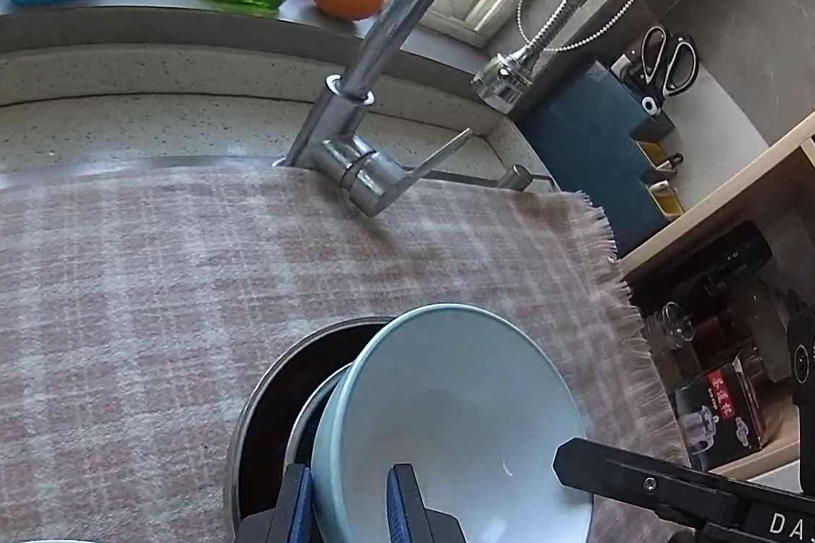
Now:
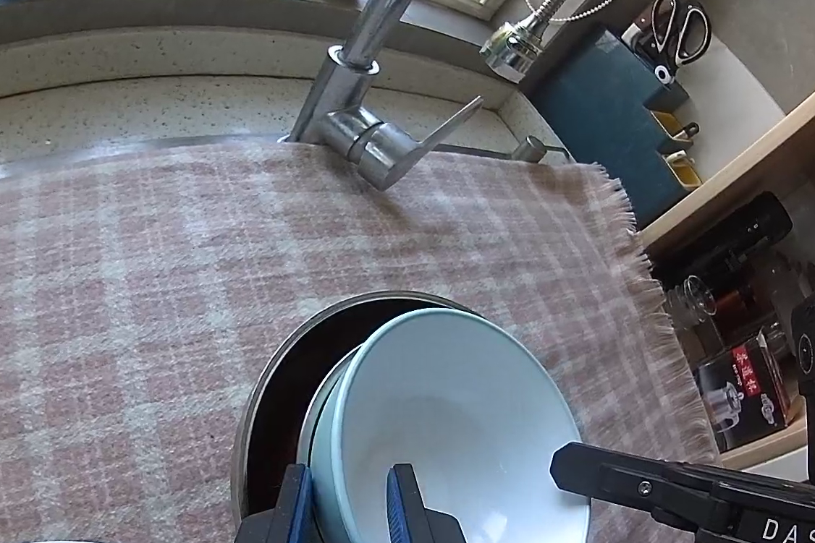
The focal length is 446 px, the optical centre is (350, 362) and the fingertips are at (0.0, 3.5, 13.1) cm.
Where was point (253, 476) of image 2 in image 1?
[245, 484]
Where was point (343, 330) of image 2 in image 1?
[330, 352]
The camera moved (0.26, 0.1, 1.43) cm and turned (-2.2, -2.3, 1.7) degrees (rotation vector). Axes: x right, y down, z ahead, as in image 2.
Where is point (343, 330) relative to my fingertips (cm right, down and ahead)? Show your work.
Same point in image 1: (330, 352)
Lens distortion: small
Corrected for the turn = (330, 352) rotated by (2.2, 2.3, -1.7) degrees = (347, 335)
Shift in y = 335 - 330 = 5 px, too small to triangulate
Depth by eye ≈ 15.8 cm
Right of the camera = (x - centre x) * depth / focal length = (343 - 350) * 15.8 / 446 = -0.2 cm
Down from the camera = (y - centre y) * depth / focal length = (330 - 362) * 15.8 / 446 = -1.1 cm
From the fingertips = (right, down, depth) - fingertips = (-0.2, -1.1, 15.8) - (0.0, 3.5, 13.1) = (-0.2, -4.6, 2.7) cm
Would the fingertips close on that exact spot? no
